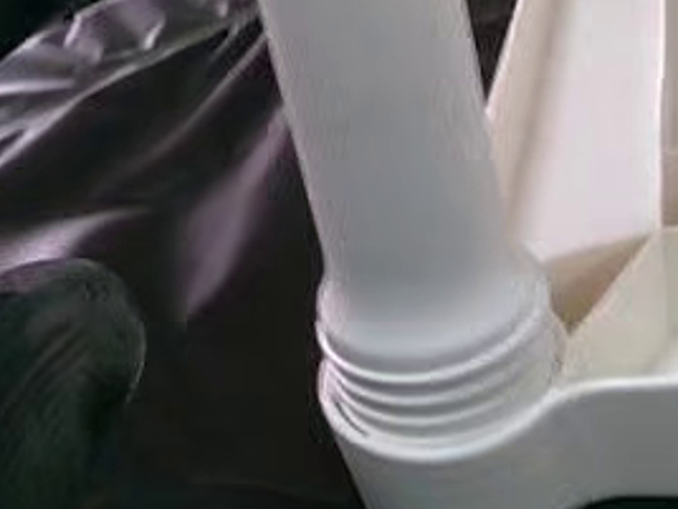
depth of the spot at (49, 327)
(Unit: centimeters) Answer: About 8.3 centimetres.
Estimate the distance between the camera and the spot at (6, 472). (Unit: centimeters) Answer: About 7.3 centimetres.
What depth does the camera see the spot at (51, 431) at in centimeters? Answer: About 7.9 centimetres.
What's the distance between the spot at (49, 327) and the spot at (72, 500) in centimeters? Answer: About 1.4 centimetres.
